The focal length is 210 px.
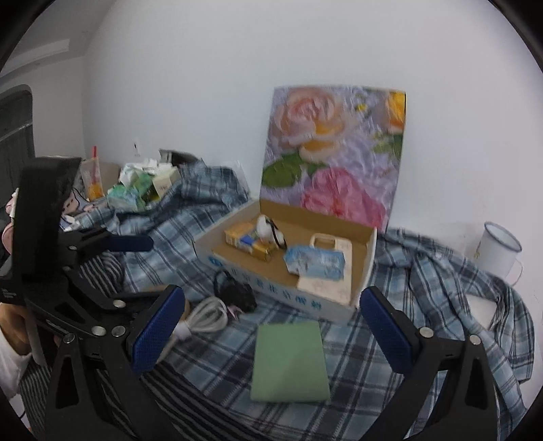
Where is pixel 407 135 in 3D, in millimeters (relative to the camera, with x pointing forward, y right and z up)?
(321, 271, 182)

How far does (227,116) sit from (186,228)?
352mm

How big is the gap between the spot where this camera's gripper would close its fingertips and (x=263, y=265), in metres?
0.181

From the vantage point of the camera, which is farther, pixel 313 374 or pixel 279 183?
pixel 279 183

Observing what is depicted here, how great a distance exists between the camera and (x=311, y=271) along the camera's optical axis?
0.267m

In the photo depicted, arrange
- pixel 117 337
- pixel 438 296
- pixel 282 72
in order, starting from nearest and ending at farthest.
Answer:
pixel 117 337
pixel 438 296
pixel 282 72

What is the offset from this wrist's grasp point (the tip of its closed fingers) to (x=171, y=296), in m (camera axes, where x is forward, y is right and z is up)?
(-0.037, -0.051, 0.001)

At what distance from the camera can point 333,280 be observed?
0.870 feet

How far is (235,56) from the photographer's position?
0.432 metres

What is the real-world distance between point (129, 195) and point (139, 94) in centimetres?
71.4

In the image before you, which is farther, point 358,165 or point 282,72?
point 282,72

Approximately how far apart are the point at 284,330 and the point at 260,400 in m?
0.086

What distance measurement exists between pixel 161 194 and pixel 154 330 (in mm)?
519

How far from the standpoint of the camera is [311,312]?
229 millimetres

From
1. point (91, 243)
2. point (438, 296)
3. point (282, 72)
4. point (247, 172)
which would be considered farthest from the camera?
point (247, 172)

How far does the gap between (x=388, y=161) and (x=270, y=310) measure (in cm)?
31.8

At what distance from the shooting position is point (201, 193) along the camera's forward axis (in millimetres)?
471

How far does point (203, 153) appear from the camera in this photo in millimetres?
640

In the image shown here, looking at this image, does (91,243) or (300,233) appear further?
(300,233)

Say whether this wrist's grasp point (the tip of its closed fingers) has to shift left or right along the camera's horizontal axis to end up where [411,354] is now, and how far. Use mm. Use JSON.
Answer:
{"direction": "right", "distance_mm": 52}

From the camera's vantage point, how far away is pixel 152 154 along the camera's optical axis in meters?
0.817

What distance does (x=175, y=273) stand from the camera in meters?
0.294

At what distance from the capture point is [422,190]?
1.145 ft

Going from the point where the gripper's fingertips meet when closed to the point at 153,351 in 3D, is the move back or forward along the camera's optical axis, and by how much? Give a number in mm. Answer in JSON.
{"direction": "back", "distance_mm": 63}

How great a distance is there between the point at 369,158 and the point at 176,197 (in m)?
0.418

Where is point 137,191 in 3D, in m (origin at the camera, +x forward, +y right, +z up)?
(0.446, -0.338, 0.090)

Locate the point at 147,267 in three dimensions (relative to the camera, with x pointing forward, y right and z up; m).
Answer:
(0.302, -0.208, -0.069)
